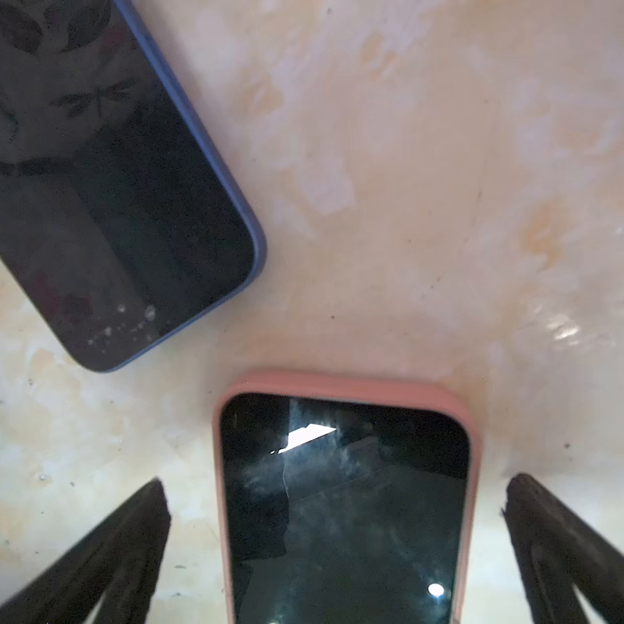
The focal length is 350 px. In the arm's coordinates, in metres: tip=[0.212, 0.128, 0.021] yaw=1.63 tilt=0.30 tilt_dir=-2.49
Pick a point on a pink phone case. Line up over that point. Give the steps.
Pink phone case: pixel (337, 381)
Spot straight below the gripper: (344, 485)
Error right in the picture ≈ -0.002 m
Error up in the picture ≈ 0.027 m
Picture right, in the arm's axes = (cos(yaw), sin(yaw)) = (cos(1.63), sin(1.63)) = (-0.059, 0.998)
Picture up, in the arm's axes = (-sin(yaw), cos(yaw)) = (-0.998, -0.059)
Move = error right × picture right + error up × picture up = -0.002 × (-0.059, 0.998) + 0.027 × (-0.998, -0.059) = (-0.027, -0.004) m
Target = tip + move = (0.212, 0.128) + (-0.027, -0.004) = (0.185, 0.124) m
Length of the move = √((-0.027)² + (-0.004)²) = 0.027 m
Lined up already (within 0.02 m)? 0.027 ≥ 0.02, so no
